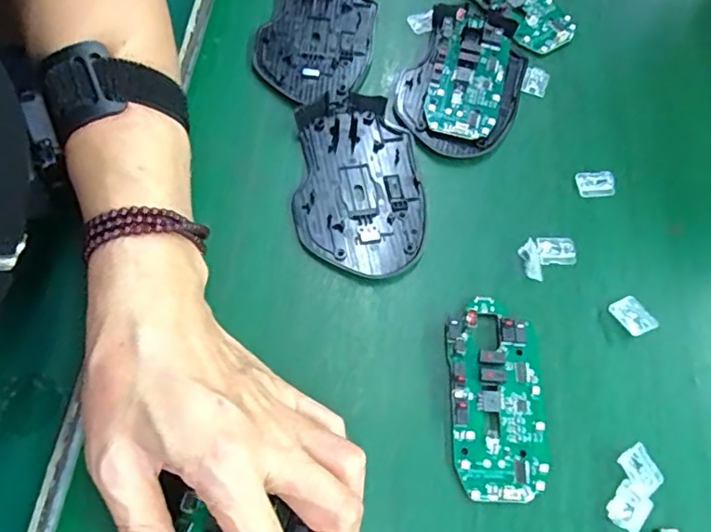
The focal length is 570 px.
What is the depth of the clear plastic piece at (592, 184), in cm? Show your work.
Opposite edges: (575, 185), (615, 183)
Physical span ≈ 2.4 cm
Apparent span = √((615 − 575)² + (185 − 183)²) = 40 px
Depth = focal length × physical span / apparent span = 570 × 2.4 / 40 = 34.2 cm
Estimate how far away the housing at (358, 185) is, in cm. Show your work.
Opposite edges: (358, 93), (358, 276)
Physical span ≈ 10.6 cm
Apparent span = 276 − 93 = 183 px
Depth = focal length × physical span / apparent span = 570 × 10.6 / 183 = 33.0 cm
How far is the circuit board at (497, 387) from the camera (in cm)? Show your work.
Opposite edges: (486, 296), (505, 503)
Physical span ≈ 10.3 cm
Apparent span = √((505 − 486)² + (503 − 296)²) = 208 px
Depth = focal length × physical span / apparent span = 570 × 10.3 / 208 = 28.2 cm
